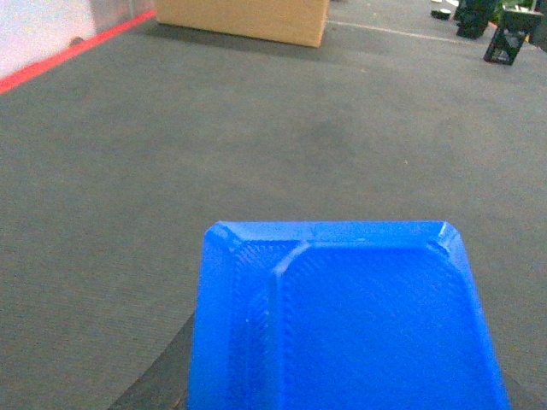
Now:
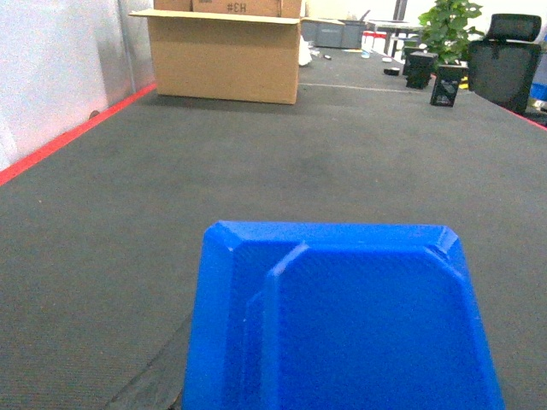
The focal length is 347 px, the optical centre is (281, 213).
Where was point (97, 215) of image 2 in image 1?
[38, 183]
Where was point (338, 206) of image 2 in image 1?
[350, 194]
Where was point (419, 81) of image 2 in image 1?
[472, 29]
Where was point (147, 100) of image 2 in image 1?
[143, 28]
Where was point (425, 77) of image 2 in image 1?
[480, 24]
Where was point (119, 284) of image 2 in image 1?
[36, 293]
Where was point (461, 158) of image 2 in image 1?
[517, 137]
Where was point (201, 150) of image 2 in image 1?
[192, 100]
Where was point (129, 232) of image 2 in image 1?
[72, 212]
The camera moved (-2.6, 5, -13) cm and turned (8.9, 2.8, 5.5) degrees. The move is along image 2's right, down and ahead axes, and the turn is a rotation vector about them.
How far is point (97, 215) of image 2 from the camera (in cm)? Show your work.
Same point in image 1: (38, 183)
Lens distortion: small
Corrected for the turn = (38, 183) rotated by (-8.9, -2.8, -5.5) degrees = (12, 262)
Shift in x = 12 − 97 = -85 px
Pixels from centre = 12 − 281 = -269 px
Depth = (focal length × move right − pixels from centre × move ahead) ÷ shift = (347 × (-2.6) − (-269) × (-13)) ÷ (-85) = (-902.2 − 3497) ÷ (-85) = -4399.2 ÷ (-85) = 51.8 cm
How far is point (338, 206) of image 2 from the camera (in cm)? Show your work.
Same point in image 1: (350, 194)
Lens distortion: small
Corrected for the turn = (350, 194) rotated by (-8.9, -2.8, -5.5) degrees = (333, 242)
Shift in y = 242 − 206 = 36 px
Pixels from centre = 242 − 213 = 29 px
Depth = (focal length × move down − pixels from centre × move ahead) ÷ shift = (347 × 5 − 29 × (-13)) ÷ 36 = (1735 − (-377)) ÷ 36 = 2112 ÷ 36 = 58.7 cm
